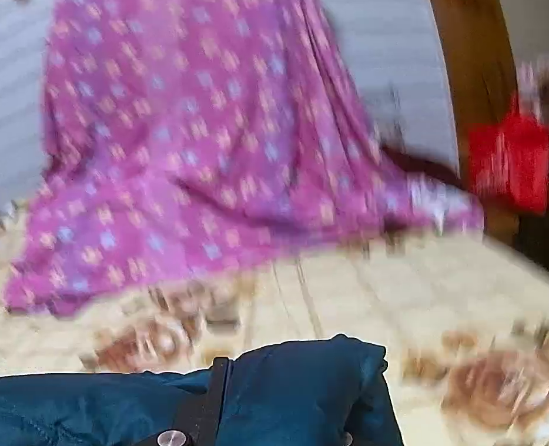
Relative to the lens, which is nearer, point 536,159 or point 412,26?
point 536,159

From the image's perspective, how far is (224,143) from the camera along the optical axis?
99.5cm

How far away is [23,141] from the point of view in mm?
1102

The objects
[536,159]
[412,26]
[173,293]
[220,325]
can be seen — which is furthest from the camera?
[412,26]

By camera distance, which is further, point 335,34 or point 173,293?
point 335,34

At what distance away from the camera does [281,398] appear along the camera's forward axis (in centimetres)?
8.2

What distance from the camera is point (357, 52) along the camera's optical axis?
3.649 ft

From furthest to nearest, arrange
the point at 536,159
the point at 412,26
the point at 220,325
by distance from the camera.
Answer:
the point at 412,26 → the point at 536,159 → the point at 220,325

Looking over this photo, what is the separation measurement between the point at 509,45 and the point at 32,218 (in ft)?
5.726

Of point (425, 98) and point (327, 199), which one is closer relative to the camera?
point (327, 199)

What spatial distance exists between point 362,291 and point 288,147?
1.782 ft

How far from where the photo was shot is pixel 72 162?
969 mm

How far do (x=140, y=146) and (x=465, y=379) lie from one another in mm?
1023

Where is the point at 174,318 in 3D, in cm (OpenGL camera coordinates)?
(-17.3, -16.4, -59.9)

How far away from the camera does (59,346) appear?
0.552 m

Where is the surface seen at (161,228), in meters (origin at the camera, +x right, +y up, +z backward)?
(-0.288, -0.011, -0.903)

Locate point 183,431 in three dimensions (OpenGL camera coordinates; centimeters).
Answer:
(-2.3, -5.2, -7.9)

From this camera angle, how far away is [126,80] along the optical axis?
97.6 centimetres

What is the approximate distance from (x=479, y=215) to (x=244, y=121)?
0.699 metres

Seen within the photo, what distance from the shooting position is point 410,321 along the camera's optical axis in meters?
0.470

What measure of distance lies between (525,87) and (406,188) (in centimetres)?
60.2

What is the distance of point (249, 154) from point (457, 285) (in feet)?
2.176

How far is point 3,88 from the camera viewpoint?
1042 millimetres
